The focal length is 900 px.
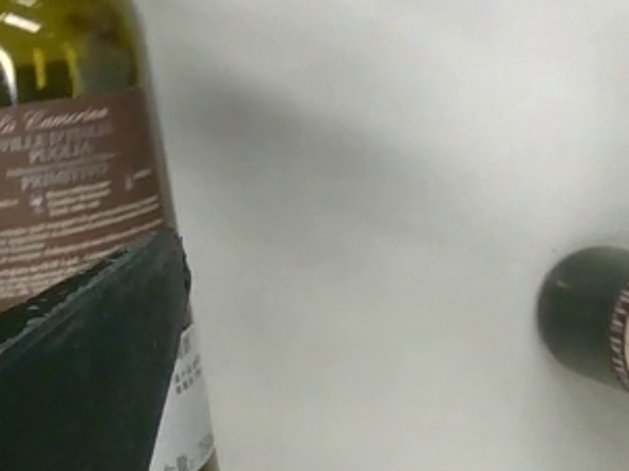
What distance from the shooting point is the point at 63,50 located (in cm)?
26.5

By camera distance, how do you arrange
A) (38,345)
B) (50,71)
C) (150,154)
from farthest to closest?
(150,154)
(50,71)
(38,345)

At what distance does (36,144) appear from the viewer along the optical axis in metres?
0.26

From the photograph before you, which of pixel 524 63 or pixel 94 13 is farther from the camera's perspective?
pixel 524 63

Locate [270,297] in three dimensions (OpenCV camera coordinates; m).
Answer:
(-0.020, 0.029, 0.451)

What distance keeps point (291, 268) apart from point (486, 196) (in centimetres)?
11.5

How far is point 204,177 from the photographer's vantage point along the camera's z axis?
0.43 m

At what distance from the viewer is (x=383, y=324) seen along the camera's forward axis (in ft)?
1.54

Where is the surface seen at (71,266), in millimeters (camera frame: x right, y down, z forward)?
(-67, 8, 267)

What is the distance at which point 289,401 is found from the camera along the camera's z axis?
1.506ft

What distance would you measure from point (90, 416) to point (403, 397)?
375 millimetres

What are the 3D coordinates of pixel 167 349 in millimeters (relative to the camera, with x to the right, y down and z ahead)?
(-22, 17, 146)

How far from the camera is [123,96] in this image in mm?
275

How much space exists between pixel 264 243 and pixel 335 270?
39 mm

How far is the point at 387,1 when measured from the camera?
455 millimetres

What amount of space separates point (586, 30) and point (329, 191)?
18.1 cm

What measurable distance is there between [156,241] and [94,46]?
14.5 centimetres

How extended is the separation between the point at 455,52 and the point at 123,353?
375 mm

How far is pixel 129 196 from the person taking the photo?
275 millimetres

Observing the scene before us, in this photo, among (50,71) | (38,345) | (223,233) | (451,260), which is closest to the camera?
(38,345)

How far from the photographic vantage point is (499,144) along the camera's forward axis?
0.48 m

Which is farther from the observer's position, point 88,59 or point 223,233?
point 223,233

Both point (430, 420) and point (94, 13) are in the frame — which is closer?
point (94, 13)
